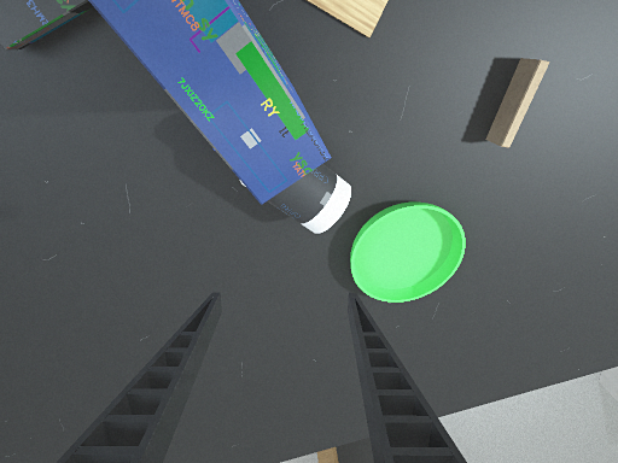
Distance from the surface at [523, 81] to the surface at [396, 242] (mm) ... 160
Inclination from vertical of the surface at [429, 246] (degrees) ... 90
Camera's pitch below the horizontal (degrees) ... 59
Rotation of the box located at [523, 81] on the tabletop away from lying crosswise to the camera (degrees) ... 80
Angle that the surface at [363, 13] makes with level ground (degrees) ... 0
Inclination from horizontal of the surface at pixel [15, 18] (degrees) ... 0
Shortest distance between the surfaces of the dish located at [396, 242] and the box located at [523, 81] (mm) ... 65
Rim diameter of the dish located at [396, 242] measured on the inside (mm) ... 103
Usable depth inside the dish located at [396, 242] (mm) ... 13
